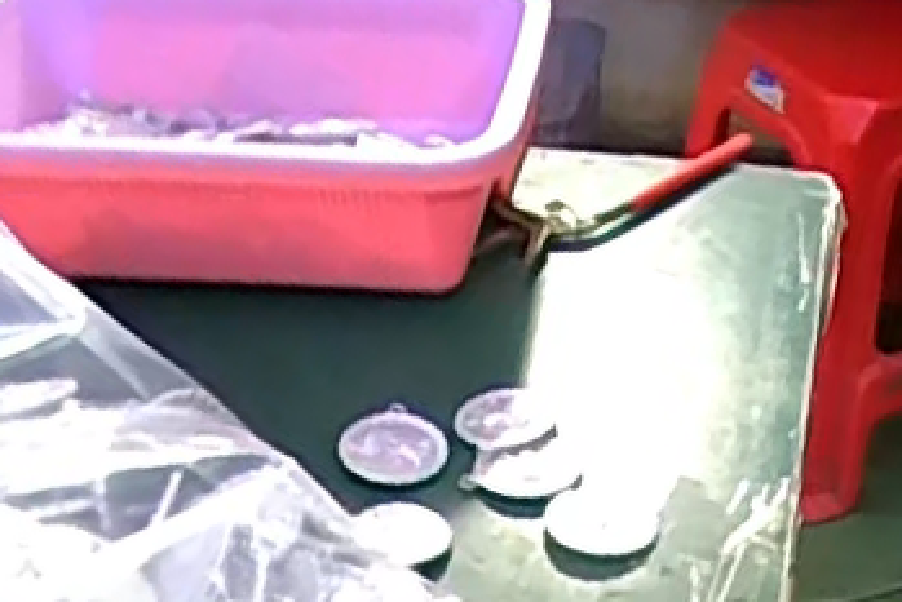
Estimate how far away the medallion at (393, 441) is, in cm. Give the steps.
Endpoints: (335, 445), (449, 446)
Real span ≈ 4.1 cm
Apparent span = √((449 - 335)² + (446 - 445)²) = 114 px
Focal length ≈ 1460 px
Depth = focal length · real span / apparent span = 1460 · 4.1 / 114 = 52.5 cm
